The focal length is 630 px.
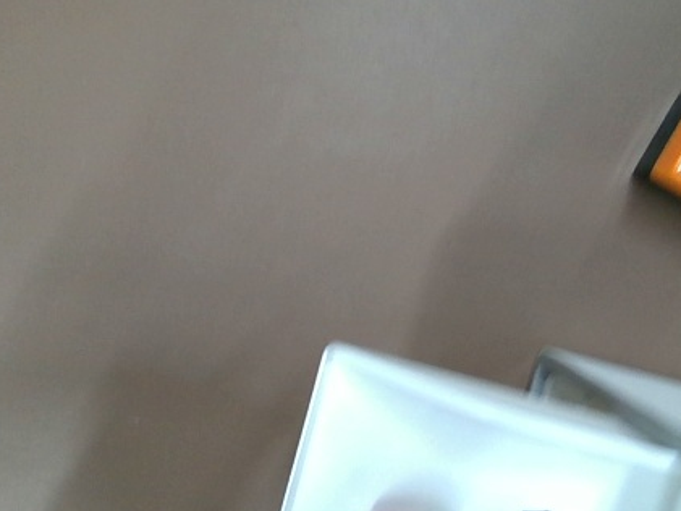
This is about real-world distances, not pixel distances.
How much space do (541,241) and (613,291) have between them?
0.213 feet

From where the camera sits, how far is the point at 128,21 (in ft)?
1.463

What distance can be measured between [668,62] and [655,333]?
0.191 metres

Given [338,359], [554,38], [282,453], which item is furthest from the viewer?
[282,453]

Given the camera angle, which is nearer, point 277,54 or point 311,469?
point 311,469

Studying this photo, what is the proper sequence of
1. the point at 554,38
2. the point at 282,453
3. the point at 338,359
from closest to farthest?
1. the point at 338,359
2. the point at 554,38
3. the point at 282,453

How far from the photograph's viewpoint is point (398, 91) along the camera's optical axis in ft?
1.441

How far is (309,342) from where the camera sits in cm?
45.4

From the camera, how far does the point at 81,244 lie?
0.458m

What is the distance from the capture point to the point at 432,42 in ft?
1.430

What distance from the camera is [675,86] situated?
428 millimetres

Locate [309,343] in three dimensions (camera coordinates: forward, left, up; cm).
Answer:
(45.4, 2.2, -6.4)

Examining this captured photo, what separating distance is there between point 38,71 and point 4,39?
31 mm

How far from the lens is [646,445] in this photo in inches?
10.60

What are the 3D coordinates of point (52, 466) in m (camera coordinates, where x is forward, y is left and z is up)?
(0.470, 0.215, -0.159)

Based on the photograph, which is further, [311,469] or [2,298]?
[2,298]

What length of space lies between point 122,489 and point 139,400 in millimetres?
71

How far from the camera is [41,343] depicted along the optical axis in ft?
1.523

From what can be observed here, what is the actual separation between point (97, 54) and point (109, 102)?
0.109 ft

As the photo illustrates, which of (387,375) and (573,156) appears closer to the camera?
(387,375)

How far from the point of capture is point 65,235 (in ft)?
1.503

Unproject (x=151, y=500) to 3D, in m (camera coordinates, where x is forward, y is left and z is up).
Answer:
(0.467, 0.142, -0.185)

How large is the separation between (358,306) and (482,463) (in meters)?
0.179
